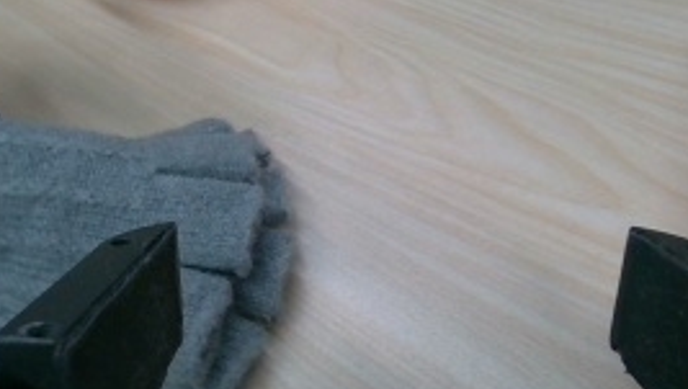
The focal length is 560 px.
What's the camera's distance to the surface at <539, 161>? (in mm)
176 millimeters or so.

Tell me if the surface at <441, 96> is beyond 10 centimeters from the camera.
Yes.

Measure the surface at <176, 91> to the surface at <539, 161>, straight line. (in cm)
It comes to 13.4 centimeters.

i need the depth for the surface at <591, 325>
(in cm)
Somewhere near 13.9 centimeters.

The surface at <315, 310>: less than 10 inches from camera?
Yes.

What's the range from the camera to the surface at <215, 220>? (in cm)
I'd say 13.6 centimeters.

